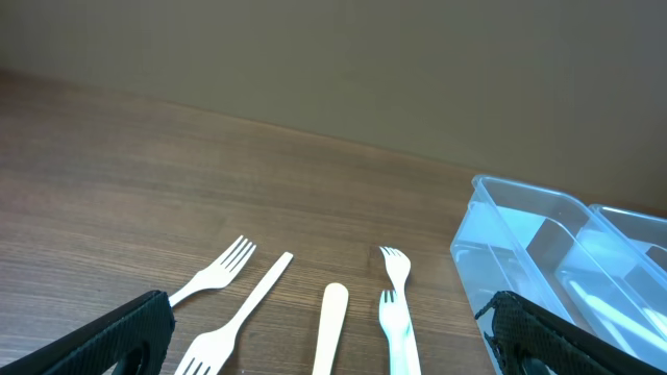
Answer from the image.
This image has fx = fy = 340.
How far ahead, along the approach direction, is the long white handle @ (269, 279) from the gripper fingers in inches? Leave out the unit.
6.8
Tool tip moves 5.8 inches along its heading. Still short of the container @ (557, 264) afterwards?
Yes.
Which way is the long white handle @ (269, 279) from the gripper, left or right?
left
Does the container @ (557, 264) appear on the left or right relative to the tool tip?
right
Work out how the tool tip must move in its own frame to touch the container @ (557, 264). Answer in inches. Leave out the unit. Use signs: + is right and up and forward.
[10.6, -7.4, 10.0]
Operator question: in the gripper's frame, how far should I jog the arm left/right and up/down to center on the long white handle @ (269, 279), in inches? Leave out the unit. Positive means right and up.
[-2.3, -5.5]
